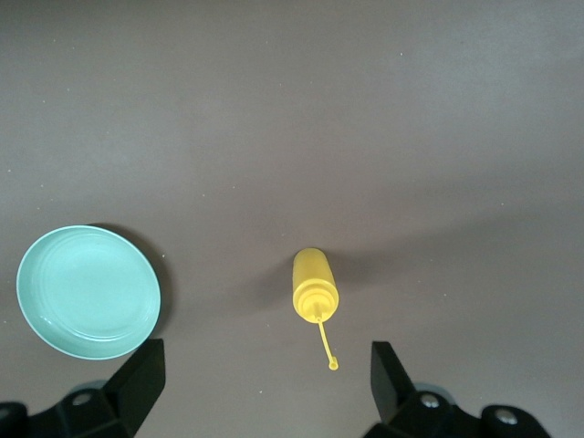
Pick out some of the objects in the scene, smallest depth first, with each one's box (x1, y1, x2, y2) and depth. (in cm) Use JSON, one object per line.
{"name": "yellow squeeze bottle", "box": [293, 248, 339, 370], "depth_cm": 35.6}
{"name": "turquoise plate", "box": [16, 225, 161, 360], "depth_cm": 50.7}

